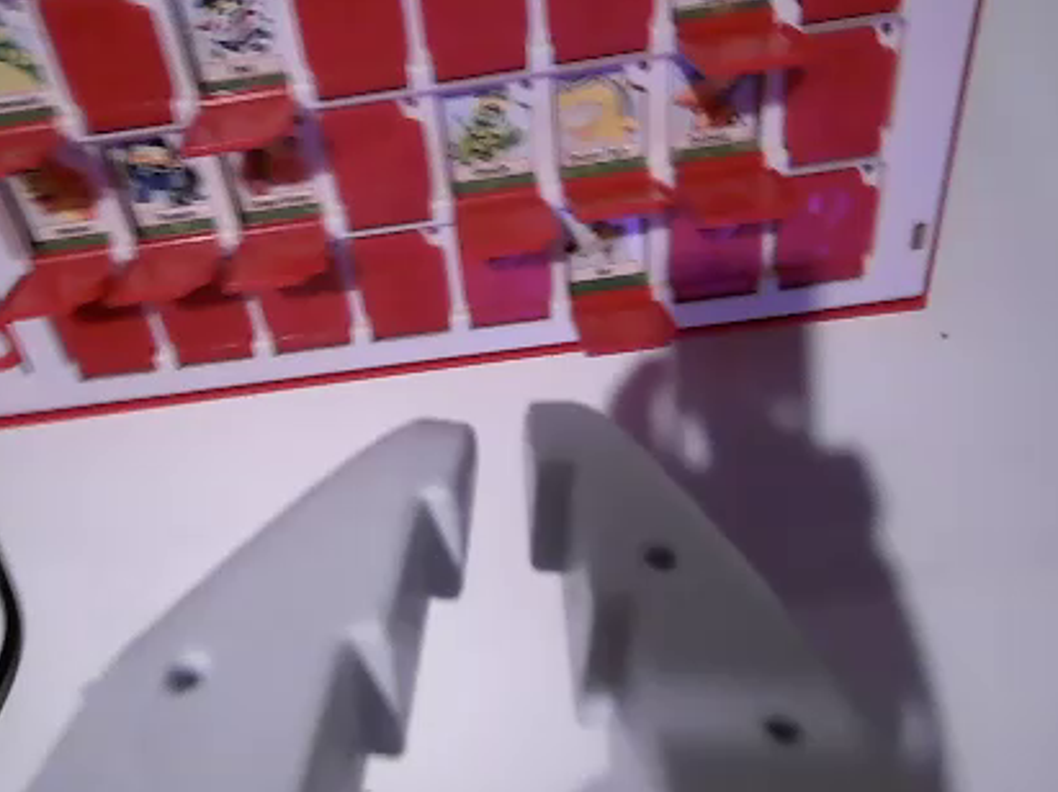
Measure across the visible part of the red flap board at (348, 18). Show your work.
Actual span ≈ 2.6 cm
Opposite edges: (300, 26), (402, 11)
Span in the image = √((402 - 300)² + (26 - 11)²) = 103 px
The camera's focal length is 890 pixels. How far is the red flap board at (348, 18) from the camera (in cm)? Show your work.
Distance from the camera = focal length · actual span / span in the image = 890 · 2.6 / 103 = 22.5 cm
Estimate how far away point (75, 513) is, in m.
0.293
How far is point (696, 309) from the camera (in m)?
0.276
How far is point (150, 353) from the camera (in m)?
0.279
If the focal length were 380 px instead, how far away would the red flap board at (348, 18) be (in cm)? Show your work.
Distance from the camera = focal length · actual span / span in the image = 380 · 2.6 / 103 = 9.6 cm
